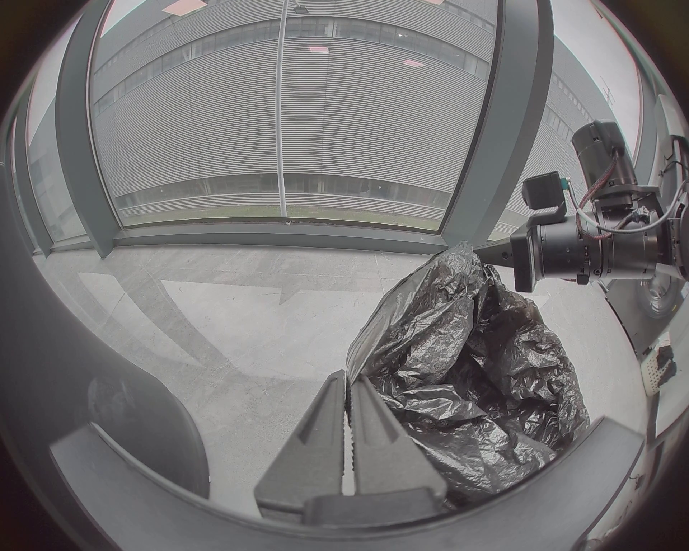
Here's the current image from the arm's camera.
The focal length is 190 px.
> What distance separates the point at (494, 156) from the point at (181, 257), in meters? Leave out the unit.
0.96
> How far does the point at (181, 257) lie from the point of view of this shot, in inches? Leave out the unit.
19
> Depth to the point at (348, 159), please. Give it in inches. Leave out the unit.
19
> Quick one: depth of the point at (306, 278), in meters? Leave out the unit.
0.47
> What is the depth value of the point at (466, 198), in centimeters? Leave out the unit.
48
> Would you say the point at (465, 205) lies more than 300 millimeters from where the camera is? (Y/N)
Y
